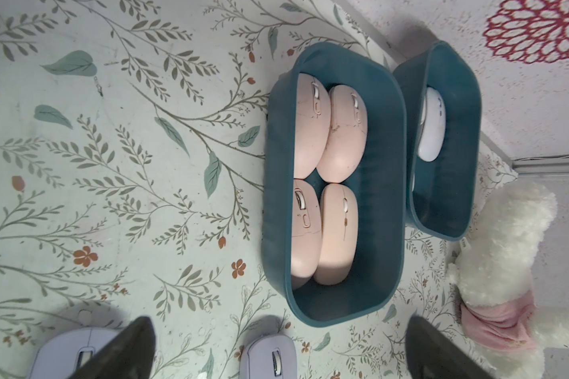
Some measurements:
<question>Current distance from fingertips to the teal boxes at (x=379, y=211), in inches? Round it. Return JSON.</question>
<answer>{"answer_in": 10}</answer>
